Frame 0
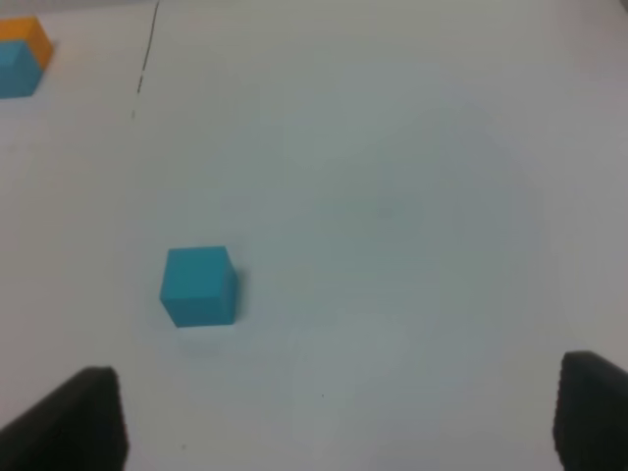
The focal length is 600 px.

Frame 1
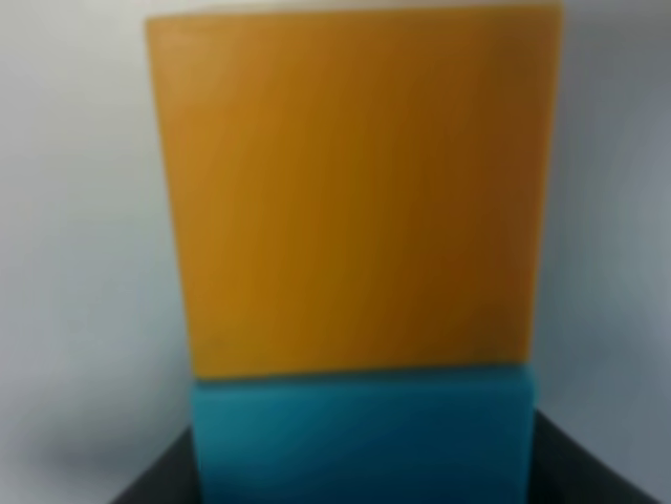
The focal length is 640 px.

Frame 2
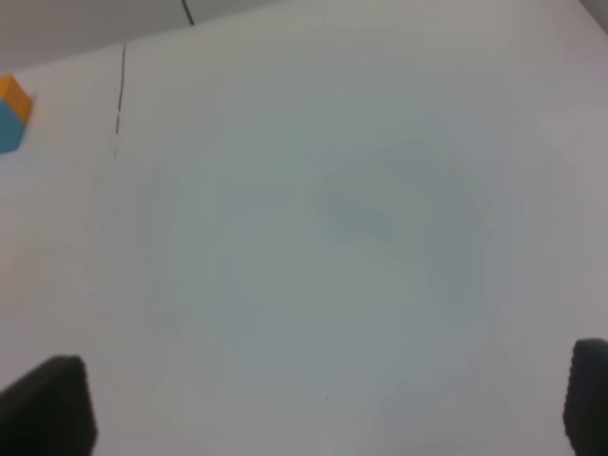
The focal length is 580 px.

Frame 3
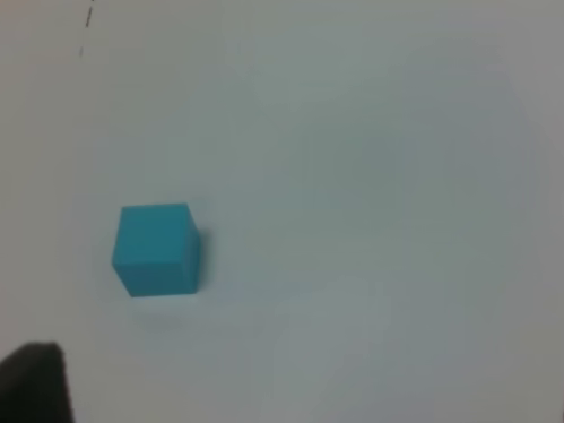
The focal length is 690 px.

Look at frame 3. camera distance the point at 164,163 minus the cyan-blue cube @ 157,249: 9.3 cm.
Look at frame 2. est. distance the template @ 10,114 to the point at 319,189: 35.2 cm.
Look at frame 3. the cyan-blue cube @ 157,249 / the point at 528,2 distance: 37.9 cm.
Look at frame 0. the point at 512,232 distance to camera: 45.0 cm.
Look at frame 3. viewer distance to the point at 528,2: 56.8 cm.
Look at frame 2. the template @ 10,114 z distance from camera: 61.3 cm.
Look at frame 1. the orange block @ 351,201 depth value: 8.2 cm.
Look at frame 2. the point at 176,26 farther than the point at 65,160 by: 13.0 cm.
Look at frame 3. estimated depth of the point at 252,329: 40.2 cm.
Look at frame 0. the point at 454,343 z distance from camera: 39.5 cm.
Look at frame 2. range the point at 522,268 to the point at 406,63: 26.8 cm.
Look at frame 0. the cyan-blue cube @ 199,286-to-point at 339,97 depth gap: 17.6 cm.
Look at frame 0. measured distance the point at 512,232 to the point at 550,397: 13.1 cm.
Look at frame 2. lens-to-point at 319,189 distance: 49.7 cm.
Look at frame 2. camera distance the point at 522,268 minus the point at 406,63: -17.4 cm.
